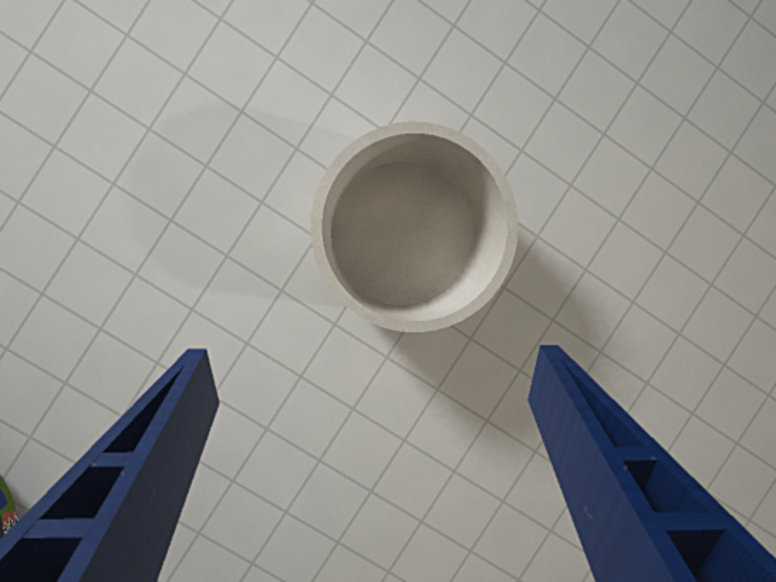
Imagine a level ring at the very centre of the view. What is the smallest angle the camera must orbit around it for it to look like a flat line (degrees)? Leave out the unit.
83

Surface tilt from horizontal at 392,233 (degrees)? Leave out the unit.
0

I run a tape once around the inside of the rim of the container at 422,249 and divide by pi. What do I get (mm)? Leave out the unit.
61

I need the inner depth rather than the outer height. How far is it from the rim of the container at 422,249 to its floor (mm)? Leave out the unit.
30

